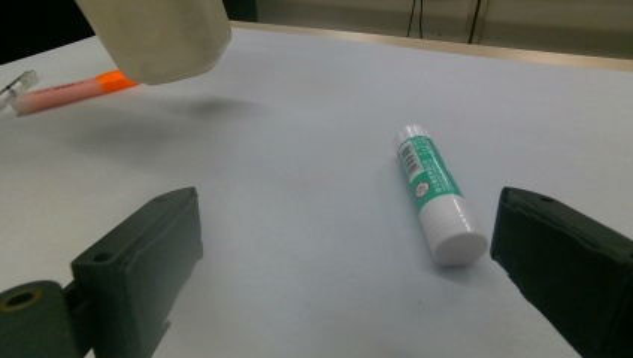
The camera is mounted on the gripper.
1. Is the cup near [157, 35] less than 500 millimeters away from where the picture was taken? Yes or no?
yes
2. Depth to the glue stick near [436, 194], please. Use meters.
Looks like 0.17 meters.
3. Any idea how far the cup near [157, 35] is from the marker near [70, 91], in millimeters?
Around 196 millimeters.
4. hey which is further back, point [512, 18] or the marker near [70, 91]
Point [512, 18] is more distant.
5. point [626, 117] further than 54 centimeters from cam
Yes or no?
no
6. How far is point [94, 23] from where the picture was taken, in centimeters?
It's about 22 centimeters away.
